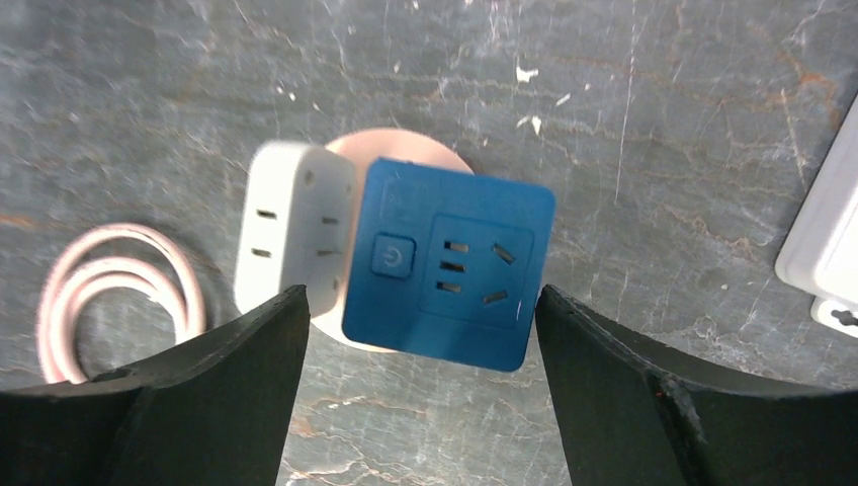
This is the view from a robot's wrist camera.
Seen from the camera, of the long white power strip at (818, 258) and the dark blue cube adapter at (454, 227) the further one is the long white power strip.
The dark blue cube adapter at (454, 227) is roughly 5.8 centimetres across.
